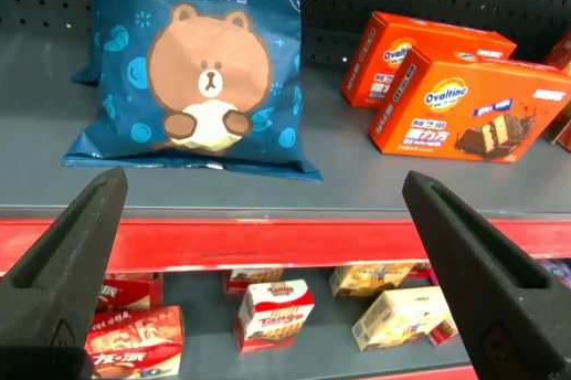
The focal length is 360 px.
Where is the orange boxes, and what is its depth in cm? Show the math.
Position in the image: (475, 97)
Edges: (384, 97), (555, 117)
Span in pixels = sqrt((555 - 384)^2 + (117 - 97)^2) = 172 px
Physical span: about 18.0 cm
Distance from the camera = focal length * physical span / span in pixels = 360 * 18.0 / 172 = 37.7 cm
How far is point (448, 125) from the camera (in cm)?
36.7
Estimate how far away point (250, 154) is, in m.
0.300
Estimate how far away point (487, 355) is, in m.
0.081
